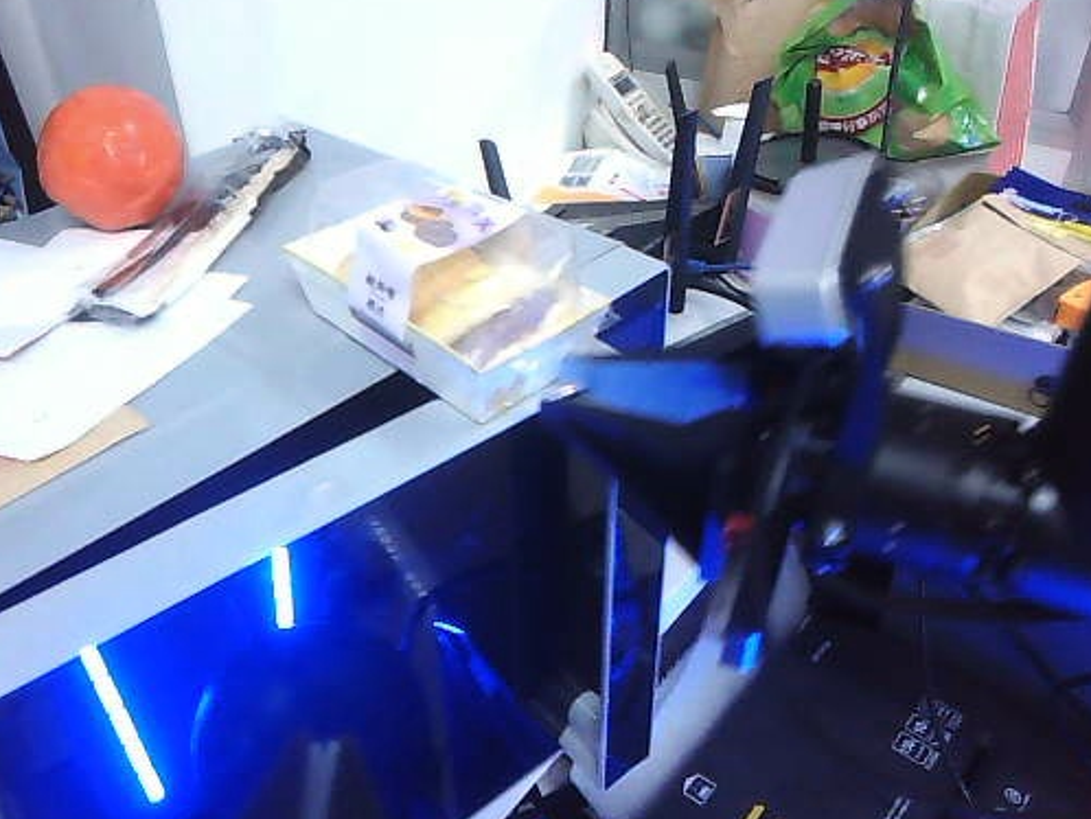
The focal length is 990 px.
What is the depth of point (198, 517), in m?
0.36
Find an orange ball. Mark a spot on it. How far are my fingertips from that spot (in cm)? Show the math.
Where the fingertips would meet: at (322, 753), depth ≈ 9.5 cm
Orange ball: at (110, 156), depth ≈ 52.3 cm
Ahead = object depth - fingertip depth = 52.3 - 9.5 = 42.8 cm
Right of the fingertips ≈ -15.3 cm
Down from the fingertips ≈ -14.2 cm
Straight-line distance = √(ahead² + right² + down²) = √(42.8² + (-15.3)² + (-14.2)²) = 47.6 cm
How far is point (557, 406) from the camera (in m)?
0.38
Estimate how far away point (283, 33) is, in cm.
83.6
